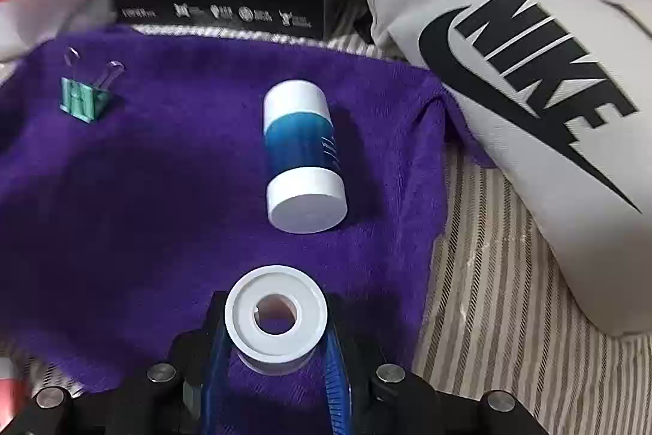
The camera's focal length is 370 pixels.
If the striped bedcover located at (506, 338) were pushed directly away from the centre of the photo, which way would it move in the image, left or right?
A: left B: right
B
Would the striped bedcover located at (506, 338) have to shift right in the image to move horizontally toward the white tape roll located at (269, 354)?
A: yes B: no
B
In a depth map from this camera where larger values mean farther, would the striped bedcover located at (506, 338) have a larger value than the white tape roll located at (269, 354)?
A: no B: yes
B
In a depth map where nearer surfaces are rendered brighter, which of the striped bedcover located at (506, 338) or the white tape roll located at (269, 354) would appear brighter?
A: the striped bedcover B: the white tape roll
B
